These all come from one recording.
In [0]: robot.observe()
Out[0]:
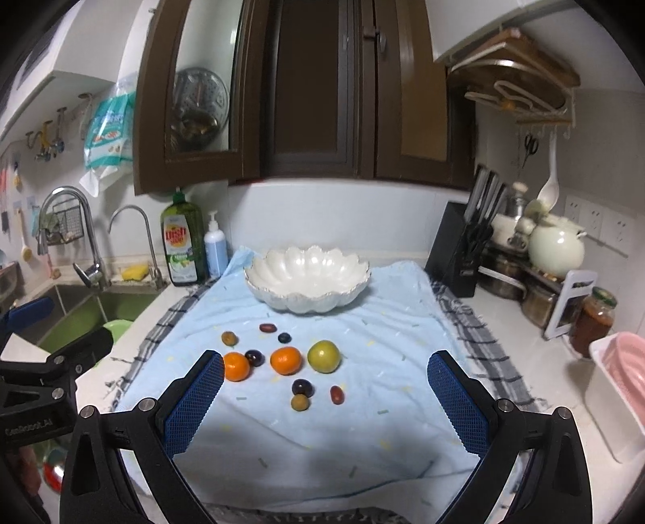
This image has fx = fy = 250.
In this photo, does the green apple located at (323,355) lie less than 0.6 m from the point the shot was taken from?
yes
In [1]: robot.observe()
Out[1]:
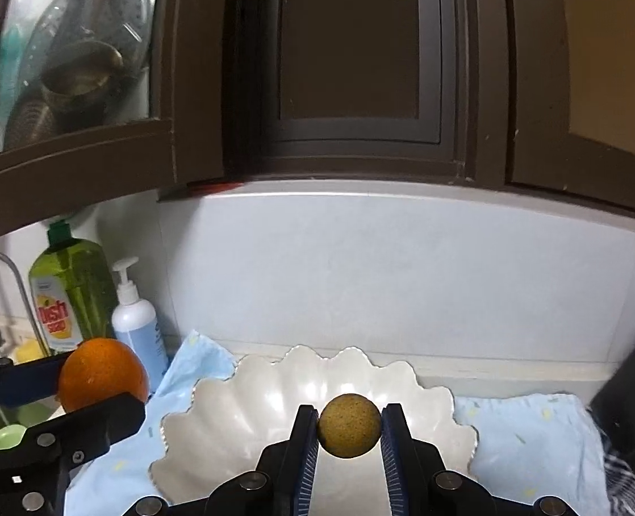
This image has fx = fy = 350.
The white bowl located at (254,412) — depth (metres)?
0.356 m
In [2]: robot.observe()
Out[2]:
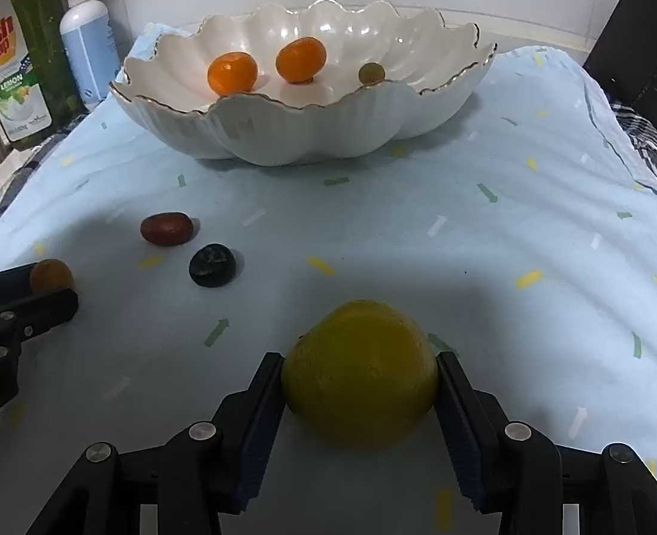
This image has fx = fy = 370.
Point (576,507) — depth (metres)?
0.090 m
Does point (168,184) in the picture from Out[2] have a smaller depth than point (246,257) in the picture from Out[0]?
yes
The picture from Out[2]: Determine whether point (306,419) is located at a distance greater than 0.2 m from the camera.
no
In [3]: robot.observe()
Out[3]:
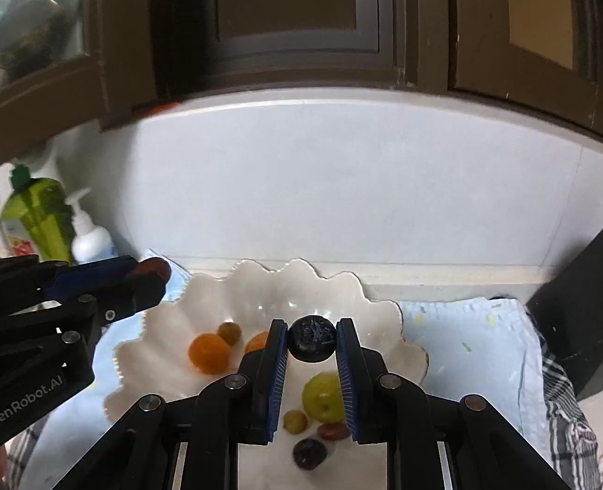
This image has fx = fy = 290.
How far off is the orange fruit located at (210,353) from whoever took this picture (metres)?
0.264 m
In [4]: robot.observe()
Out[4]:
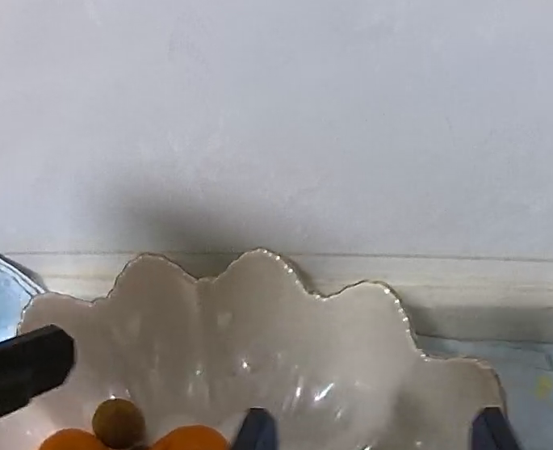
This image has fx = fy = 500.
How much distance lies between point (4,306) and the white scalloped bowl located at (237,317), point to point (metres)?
0.170 m
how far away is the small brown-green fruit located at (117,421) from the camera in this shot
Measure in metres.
0.229 m
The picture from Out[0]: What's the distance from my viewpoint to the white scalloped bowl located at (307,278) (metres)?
0.640 m
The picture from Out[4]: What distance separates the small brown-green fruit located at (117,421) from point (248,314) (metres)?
0.087 m
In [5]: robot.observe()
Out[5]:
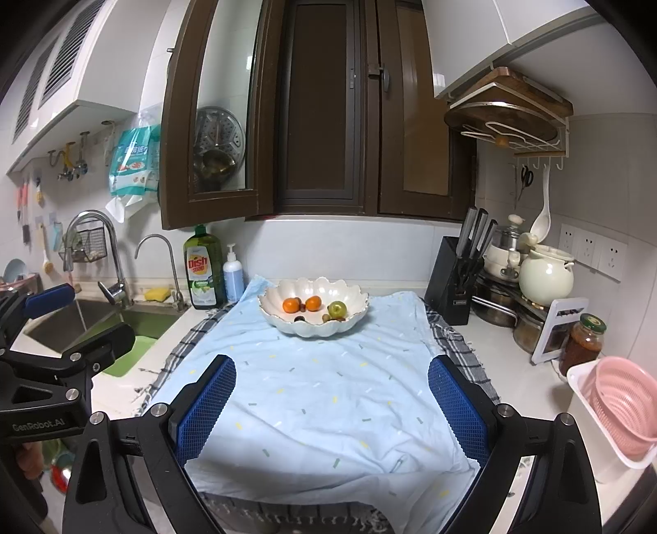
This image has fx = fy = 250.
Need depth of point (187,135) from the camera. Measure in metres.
0.441 m
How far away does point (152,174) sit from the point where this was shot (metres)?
0.613 m
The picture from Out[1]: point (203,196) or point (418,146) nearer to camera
point (203,196)
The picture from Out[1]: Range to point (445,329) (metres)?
0.377 m
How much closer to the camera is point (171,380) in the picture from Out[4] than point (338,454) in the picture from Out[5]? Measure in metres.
0.043 m
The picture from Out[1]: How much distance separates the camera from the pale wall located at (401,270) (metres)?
0.366 m
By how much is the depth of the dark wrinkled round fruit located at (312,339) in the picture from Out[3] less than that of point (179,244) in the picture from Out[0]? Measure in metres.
0.435 m
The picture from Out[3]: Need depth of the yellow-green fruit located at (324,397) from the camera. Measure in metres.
0.212 m
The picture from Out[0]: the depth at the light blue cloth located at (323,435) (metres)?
0.253 m
